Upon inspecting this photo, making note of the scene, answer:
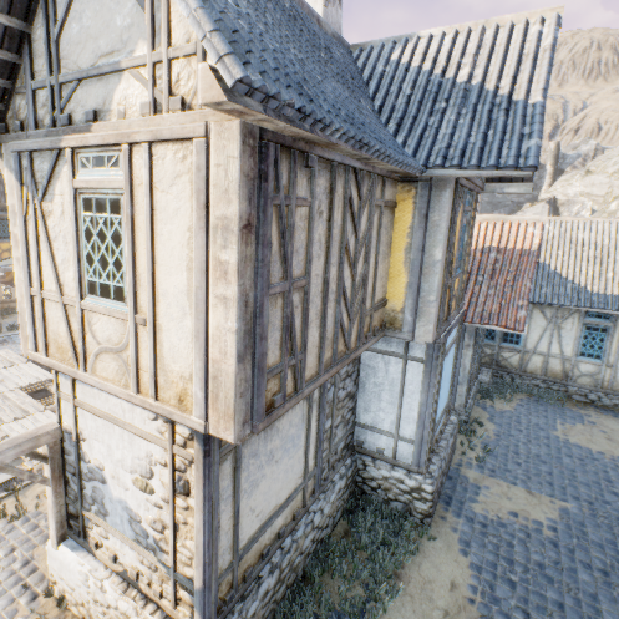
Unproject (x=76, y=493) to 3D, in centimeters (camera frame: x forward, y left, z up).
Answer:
(602, 362, -285)

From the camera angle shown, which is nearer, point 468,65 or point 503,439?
point 468,65

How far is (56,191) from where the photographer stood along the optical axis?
4592mm

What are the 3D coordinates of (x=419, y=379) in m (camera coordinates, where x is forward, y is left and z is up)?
(8.34, -2.18, -1.40)

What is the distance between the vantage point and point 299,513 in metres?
7.02

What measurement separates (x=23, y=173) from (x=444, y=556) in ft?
31.2

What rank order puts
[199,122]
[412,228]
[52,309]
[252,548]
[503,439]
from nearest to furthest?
[199,122] < [52,309] < [252,548] < [412,228] < [503,439]

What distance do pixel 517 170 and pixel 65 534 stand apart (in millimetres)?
8915

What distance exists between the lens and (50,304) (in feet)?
16.7

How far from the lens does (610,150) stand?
4327cm

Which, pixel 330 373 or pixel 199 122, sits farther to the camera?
pixel 330 373

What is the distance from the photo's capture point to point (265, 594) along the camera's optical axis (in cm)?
595

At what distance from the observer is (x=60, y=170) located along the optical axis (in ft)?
14.7

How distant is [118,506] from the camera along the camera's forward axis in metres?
5.50

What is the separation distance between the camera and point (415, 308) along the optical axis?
7461mm

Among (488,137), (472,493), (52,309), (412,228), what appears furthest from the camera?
(472,493)

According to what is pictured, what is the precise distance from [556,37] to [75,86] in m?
7.80

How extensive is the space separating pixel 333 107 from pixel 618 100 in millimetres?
96271

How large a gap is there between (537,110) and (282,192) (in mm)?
5011

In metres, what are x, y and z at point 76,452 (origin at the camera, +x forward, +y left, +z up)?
(5.73, 3.46, -2.12)

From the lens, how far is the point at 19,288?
5411 millimetres

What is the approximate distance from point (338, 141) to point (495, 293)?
9.79 meters
